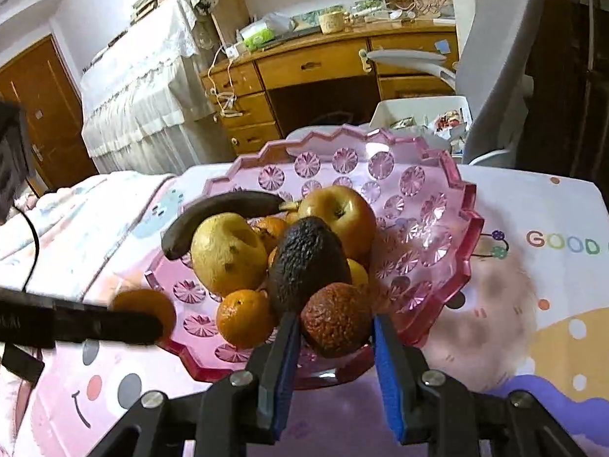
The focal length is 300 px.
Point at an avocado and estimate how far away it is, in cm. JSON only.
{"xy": [308, 266], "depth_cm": 16.7}
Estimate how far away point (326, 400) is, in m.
0.189
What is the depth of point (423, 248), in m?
0.219
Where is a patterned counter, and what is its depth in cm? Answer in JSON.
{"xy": [556, 298], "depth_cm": 19.1}
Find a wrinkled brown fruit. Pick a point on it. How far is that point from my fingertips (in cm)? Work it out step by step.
Where the fingertips would meet: pixel (338, 325), depth ≈ 12.9 cm
Wrinkled brown fruit: pixel (336, 318), depth ≈ 11.3 cm
Ahead = object depth − fingertip depth = 11.3 − 12.9 = -1.6 cm
Right of the fingertips ≈ -0.1 cm
Down from the fingertips ≈ -0.7 cm
Straight-line distance = √(ahead² + right² + down²) = √((-1.6)² + (-0.1)² + (-0.7)²) = 1.7 cm
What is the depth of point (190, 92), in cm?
124.4
